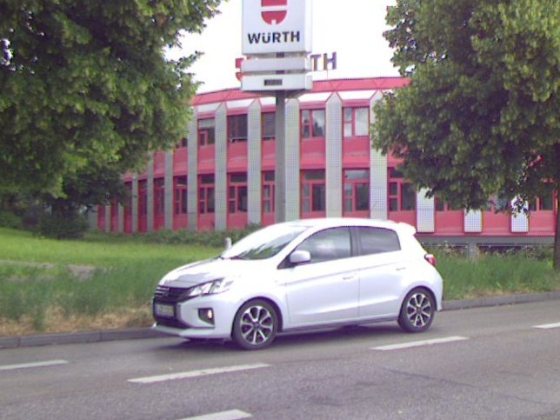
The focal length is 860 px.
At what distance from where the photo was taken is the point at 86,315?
38.1 feet

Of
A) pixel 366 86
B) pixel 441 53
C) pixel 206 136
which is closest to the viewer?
pixel 441 53

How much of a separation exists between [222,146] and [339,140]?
656 cm

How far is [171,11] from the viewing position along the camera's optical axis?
38.7 feet

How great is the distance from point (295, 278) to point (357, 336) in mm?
1131

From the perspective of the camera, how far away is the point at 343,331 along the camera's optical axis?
1112 cm

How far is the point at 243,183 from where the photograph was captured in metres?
42.8

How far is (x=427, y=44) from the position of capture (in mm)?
21289

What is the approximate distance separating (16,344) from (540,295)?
31.8 feet

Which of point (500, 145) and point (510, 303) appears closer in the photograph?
point (510, 303)

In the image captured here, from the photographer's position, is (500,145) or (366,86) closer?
(500,145)

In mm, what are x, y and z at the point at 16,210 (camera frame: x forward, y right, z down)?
(60398, -18139, -25)

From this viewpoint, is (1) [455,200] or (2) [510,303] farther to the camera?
(1) [455,200]

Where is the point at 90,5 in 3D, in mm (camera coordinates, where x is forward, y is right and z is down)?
(11540, -2501, -2610)

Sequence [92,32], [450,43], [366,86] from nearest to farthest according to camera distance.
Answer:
[92,32]
[450,43]
[366,86]

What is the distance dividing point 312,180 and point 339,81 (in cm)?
471

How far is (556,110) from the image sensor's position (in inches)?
667

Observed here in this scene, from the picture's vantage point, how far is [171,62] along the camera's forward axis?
1267 cm

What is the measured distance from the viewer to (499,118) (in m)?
18.6

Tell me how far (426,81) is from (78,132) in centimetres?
899

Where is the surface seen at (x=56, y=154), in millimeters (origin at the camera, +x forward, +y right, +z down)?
(14728, -3744, -904)

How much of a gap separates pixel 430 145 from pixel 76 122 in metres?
9.07

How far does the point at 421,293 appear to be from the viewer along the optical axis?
1117 centimetres
